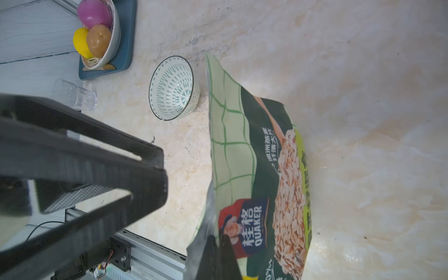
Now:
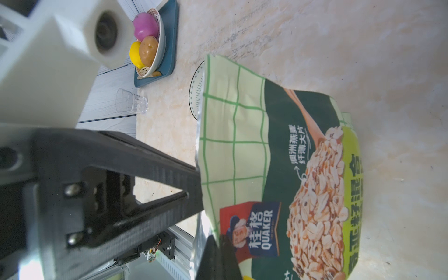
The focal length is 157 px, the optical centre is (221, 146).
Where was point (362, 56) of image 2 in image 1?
[298, 72]
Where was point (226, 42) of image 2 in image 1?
[188, 44]
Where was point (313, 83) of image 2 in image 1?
[264, 90]
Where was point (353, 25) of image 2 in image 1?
[292, 46]
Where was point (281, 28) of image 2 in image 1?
[238, 40]
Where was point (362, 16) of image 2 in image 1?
[298, 41]
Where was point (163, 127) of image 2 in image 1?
[117, 127]
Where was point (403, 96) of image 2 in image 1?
[324, 105]
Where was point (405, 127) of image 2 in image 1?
[326, 128]
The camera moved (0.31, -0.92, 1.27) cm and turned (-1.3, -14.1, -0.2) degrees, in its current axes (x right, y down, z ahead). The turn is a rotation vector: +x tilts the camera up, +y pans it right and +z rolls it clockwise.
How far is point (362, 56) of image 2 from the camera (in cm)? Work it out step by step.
In image 1: (298, 72)
Lens distortion: small, but non-square pixels can throw off triangulation
Depth ~ 19.3 cm
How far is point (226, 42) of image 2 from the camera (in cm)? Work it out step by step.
In image 1: (188, 44)
Lens distortion: small, but non-square pixels can throw off triangulation
Depth ~ 34.8 cm
